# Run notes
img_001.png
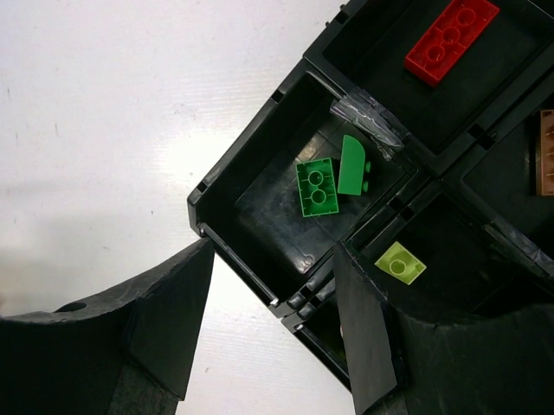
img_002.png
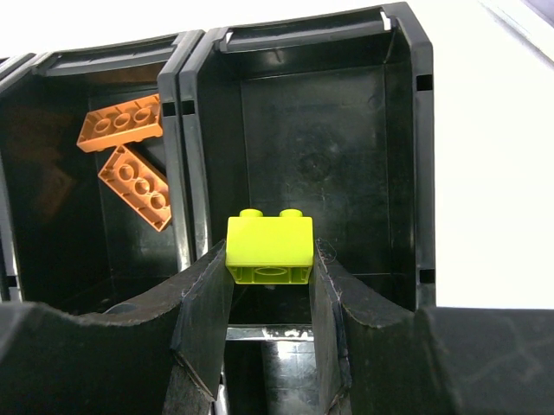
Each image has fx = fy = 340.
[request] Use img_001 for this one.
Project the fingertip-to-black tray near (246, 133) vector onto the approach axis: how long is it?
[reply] 11.7 cm.
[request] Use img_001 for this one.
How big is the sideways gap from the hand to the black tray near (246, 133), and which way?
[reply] 2.2 cm left.
